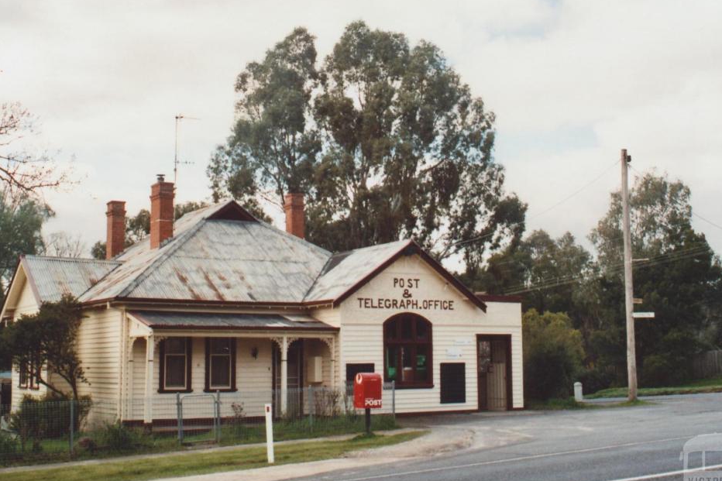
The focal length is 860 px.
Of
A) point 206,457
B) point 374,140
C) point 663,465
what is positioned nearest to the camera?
point 663,465

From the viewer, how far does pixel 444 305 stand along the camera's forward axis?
29012 millimetres

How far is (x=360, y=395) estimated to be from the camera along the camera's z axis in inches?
807

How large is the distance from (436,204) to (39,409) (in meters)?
32.0

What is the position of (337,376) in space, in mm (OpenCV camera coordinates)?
(-738, 4234, 26923)

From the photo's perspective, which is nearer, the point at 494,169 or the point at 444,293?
the point at 444,293

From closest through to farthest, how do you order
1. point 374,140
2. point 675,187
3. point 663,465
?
1. point 663,465
2. point 374,140
3. point 675,187

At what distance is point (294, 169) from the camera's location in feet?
171

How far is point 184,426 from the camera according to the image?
2477 cm

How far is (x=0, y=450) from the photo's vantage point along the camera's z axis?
18396 mm

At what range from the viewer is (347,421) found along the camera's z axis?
23232 mm

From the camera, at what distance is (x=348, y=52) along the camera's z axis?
169 ft

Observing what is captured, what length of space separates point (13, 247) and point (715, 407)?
3714 centimetres

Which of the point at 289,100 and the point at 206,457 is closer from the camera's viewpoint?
the point at 206,457

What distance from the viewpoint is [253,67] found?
5446 cm

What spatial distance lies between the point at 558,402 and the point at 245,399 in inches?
447

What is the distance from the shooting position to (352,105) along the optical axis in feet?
164

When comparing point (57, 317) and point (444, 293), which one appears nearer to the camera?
point (57, 317)

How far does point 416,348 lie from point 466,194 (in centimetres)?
2328

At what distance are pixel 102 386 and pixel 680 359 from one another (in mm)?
36630

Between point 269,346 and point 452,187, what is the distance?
2451 centimetres

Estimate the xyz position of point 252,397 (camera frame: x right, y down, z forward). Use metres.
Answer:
(-3.33, 4.81, 26.36)

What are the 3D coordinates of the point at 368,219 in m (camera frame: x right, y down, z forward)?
(0.42, -1.18, 48.76)
